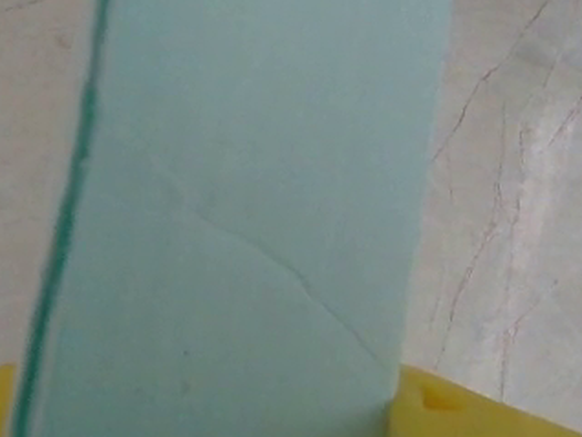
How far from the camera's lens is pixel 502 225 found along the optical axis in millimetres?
193

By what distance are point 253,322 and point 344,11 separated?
0.04 meters

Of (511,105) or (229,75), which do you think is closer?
(229,75)

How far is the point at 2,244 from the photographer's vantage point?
0.554 feet

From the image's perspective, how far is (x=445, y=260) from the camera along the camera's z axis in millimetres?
190

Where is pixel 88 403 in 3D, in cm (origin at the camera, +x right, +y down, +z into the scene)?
(-2.0, 1.8, 7.2)

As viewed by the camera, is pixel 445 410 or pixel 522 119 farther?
pixel 522 119

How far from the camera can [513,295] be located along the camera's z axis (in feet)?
0.63

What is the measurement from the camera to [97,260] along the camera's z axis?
0.236 feet

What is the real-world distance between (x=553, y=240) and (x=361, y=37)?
13.2 cm

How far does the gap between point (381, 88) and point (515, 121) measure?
0.409 feet

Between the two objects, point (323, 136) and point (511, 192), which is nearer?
point (323, 136)

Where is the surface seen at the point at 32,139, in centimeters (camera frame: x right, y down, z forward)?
(-6.4, -1.9, 17.1)

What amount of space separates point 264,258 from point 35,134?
11.5 centimetres

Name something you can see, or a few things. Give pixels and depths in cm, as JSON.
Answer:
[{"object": "box", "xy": [258, 158], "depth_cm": 7.7}]

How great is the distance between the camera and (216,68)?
0.07 m

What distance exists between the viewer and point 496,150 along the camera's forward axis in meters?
0.19

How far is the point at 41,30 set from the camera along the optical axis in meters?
0.17
